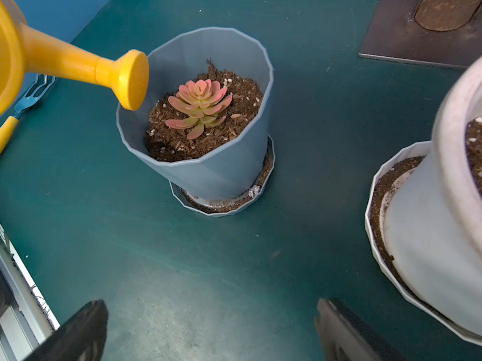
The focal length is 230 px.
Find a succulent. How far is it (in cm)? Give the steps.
Location: (199, 100)
Opposite edges: (176, 94), (223, 122)
Size in the image = sqrt((223 - 176)^2 + (122 - 94)^2) = 55 px
Real size ≈ 5.4 cm
Depth = focal length * real size / size in the image = 230 * 5.4 / 55 = 22.6 cm
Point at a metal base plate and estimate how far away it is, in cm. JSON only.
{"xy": [396, 40], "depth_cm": 31.0}
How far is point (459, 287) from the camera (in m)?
0.15
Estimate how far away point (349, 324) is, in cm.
7.4
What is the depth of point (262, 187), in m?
0.27
